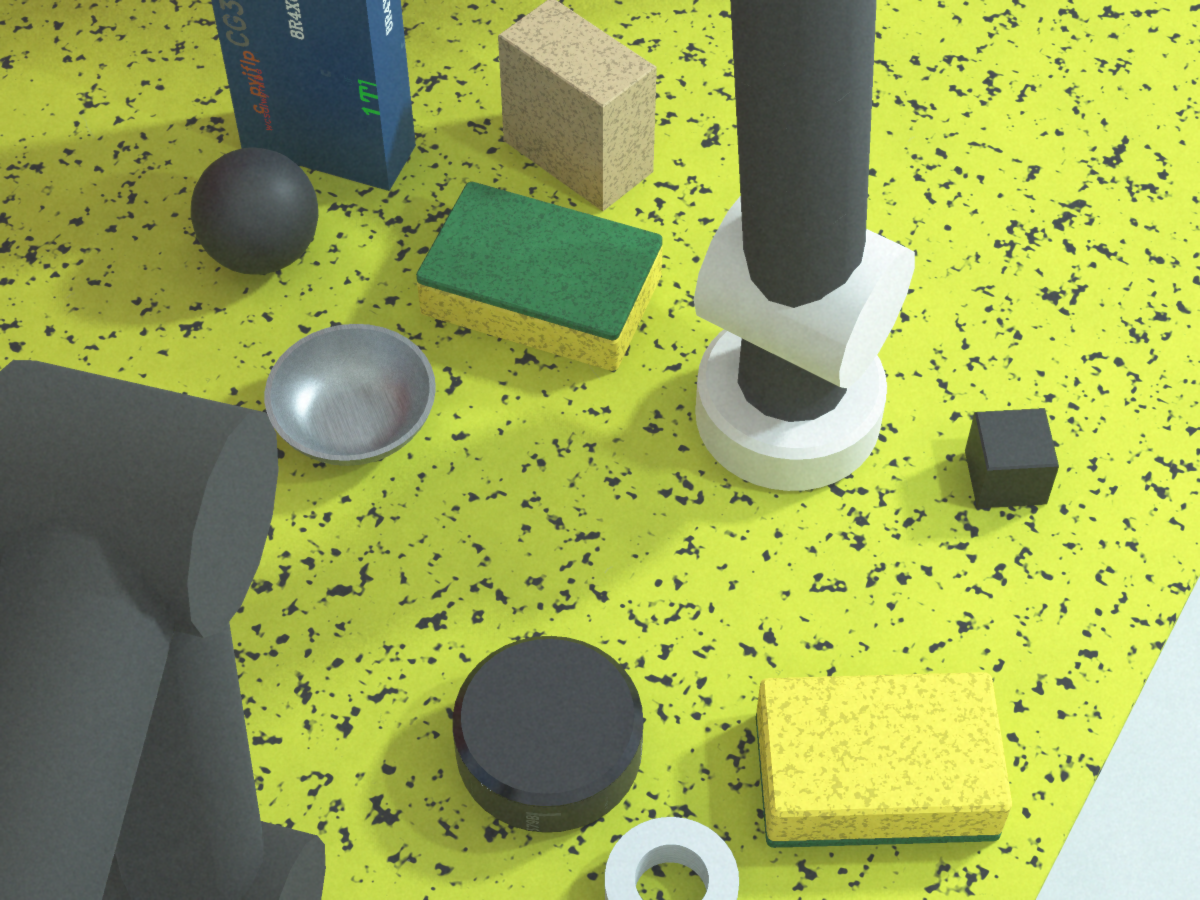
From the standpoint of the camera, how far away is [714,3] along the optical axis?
1224mm

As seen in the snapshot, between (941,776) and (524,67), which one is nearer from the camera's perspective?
(941,776)

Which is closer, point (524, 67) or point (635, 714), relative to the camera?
point (635, 714)

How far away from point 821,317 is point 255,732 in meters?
0.32

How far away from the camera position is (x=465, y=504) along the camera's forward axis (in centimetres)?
101.7

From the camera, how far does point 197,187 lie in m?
1.07

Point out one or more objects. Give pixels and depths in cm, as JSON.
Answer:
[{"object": "sponge", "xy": [540, 275], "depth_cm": 106.0}, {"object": "bowl", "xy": [350, 394], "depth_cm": 105.1}]

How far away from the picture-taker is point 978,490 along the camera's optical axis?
3.308 feet

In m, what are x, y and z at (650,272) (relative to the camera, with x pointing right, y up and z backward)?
(0.026, 0.093, -1.071)

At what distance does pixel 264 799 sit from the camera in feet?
3.03

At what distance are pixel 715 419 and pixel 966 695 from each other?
18.8 cm

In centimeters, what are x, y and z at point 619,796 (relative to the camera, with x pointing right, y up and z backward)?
(0.9, -15.4, -91.4)

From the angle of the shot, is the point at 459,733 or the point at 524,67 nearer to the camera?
the point at 459,733

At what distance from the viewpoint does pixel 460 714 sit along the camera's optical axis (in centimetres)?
91.0

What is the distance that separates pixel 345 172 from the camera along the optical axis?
1.14 metres

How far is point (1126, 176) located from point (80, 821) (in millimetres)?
816

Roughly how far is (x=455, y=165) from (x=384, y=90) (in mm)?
79

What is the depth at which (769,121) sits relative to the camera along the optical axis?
809 millimetres
